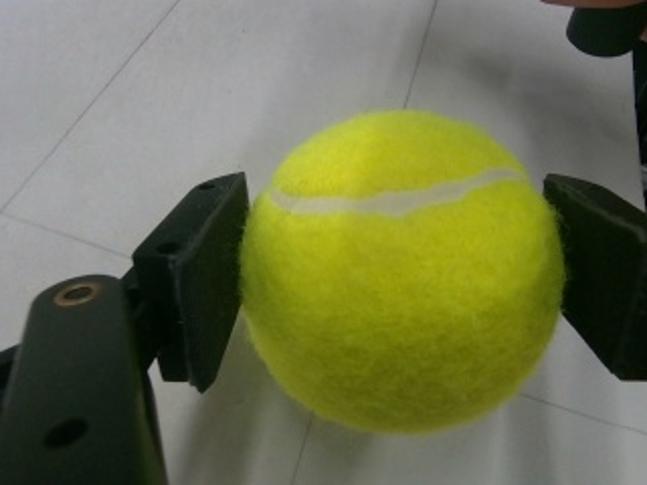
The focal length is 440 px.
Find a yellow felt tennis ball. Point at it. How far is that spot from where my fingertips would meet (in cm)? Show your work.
Where the fingertips would meet: pixel (385, 223), depth ≈ 10.8 cm
Yellow felt tennis ball: pixel (403, 271), depth ≈ 5.7 cm
Ahead = object depth - fingertip depth = 5.7 - 10.8 = -5.1 cm
Right of the fingertips ≈ 0.0 cm
Down from the fingertips ≈ 0.8 cm
Straight-line distance = sqrt(ahead^2 + right^2 + down^2) = sqrt((-5.1)^2 + 0.0^2 + 0.8^2) = 5.2 cm
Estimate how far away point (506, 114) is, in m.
0.18
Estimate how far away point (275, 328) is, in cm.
6.7
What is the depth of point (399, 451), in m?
0.11
